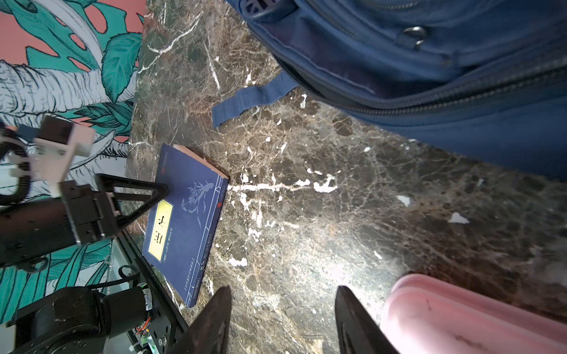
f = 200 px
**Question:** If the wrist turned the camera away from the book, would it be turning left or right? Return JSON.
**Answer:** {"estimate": "right"}

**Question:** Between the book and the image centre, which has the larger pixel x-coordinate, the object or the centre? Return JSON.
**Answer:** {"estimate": "the centre"}

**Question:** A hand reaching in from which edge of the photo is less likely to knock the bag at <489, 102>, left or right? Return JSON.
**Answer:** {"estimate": "left"}

